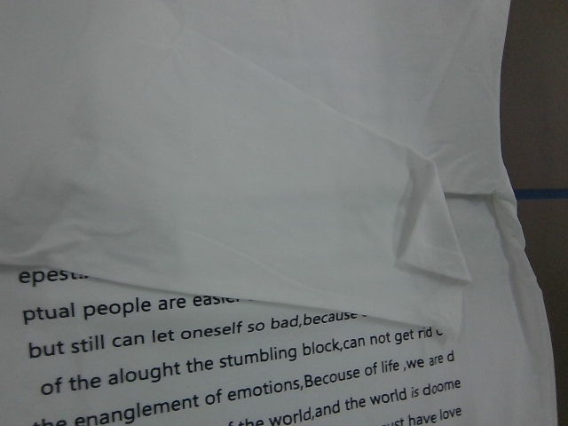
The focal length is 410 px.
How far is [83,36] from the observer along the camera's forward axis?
0.268m

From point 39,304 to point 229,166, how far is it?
0.481ft

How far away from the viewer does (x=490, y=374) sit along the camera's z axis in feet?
1.167

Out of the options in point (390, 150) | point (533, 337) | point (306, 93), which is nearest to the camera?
point (306, 93)

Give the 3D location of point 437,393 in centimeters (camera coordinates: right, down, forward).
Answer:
(12.4, 14.5, 33.5)

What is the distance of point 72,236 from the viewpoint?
253 mm

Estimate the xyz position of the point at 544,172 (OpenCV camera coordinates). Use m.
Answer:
(0.256, -0.042, 0.406)

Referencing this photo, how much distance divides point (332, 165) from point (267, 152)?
53mm

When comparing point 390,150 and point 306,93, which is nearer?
point 306,93

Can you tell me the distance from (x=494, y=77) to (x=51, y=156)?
0.382 m

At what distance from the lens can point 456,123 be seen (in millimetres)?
370

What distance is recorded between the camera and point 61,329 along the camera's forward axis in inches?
9.71

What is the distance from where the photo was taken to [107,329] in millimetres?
256

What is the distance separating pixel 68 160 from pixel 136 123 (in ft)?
0.157

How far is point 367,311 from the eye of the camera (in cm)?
31.8

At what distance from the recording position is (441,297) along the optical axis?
1.130 feet

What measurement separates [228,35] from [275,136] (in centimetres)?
8.1

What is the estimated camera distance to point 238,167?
29.6cm

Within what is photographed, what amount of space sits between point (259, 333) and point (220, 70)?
7.49 inches

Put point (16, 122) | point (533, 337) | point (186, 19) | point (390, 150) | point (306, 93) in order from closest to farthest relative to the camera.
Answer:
1. point (16, 122)
2. point (186, 19)
3. point (306, 93)
4. point (390, 150)
5. point (533, 337)

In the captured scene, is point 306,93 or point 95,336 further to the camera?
point 306,93

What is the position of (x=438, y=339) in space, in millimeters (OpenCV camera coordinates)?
(128, 103, 341)

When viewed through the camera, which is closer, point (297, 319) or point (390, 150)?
point (297, 319)
